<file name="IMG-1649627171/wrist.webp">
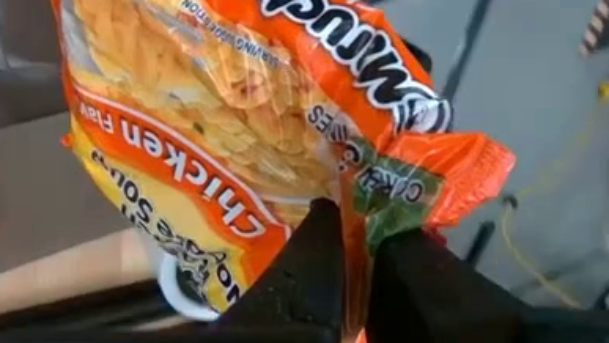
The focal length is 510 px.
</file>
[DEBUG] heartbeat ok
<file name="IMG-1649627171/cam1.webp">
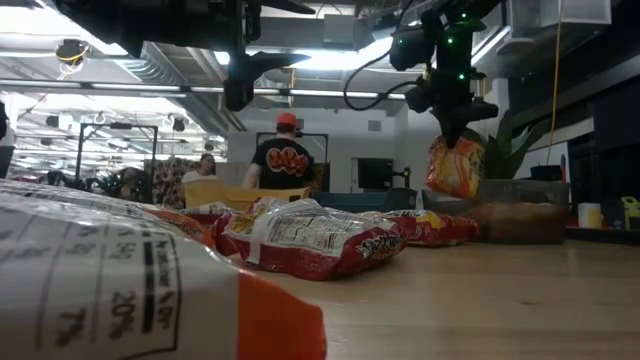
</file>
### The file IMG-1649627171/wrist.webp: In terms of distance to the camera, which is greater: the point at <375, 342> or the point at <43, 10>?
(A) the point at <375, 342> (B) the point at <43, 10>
B

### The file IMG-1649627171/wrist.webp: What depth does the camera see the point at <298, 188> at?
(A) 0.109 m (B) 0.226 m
A

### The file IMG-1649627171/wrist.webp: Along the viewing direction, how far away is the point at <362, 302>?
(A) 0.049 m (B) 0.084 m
B

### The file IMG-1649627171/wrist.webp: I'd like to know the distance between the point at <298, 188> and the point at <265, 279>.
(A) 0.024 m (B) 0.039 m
B

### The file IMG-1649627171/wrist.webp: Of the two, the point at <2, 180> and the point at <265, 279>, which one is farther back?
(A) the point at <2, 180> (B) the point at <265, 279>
A

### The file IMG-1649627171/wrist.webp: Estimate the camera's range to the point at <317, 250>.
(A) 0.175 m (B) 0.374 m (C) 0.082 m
C

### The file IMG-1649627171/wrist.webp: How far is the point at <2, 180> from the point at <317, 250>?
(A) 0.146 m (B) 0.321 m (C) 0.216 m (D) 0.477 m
C

